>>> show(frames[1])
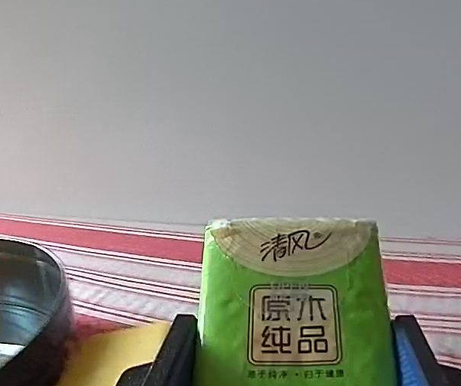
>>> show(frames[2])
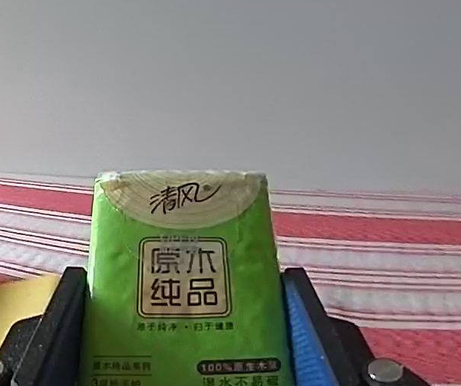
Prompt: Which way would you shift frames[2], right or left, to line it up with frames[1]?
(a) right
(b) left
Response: a

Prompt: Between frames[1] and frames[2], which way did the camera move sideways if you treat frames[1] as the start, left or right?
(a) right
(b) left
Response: a

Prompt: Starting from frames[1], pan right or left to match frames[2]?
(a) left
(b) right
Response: b

